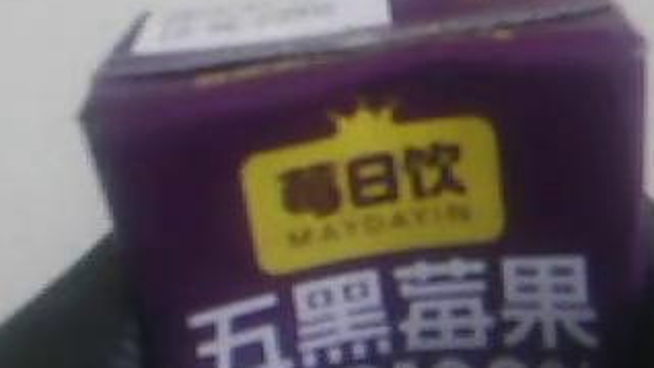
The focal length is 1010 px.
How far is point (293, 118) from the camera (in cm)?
8.9
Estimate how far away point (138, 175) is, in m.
0.089
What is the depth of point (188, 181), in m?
0.090
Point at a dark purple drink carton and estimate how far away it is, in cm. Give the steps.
Location: (377, 188)
Edges: (138, 284), (642, 284)
Span in the image = 642 - 138 = 504 px
Actual span: about 4.7 cm
Depth = focal length * actual span / span in the image = 1010 * 4.7 / 504 = 9.4 cm
